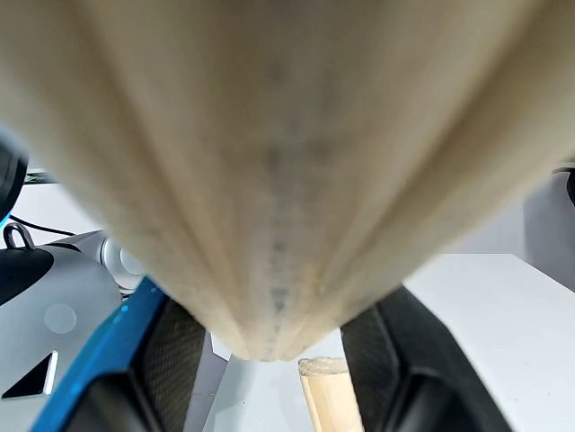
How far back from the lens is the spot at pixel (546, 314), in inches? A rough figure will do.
21
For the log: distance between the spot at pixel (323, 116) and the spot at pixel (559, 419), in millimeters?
537
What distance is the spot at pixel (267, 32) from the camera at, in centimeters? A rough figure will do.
5
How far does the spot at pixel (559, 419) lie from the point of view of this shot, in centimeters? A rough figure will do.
35
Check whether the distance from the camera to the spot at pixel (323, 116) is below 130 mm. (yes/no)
yes
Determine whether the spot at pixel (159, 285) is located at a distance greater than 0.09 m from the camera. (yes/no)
no
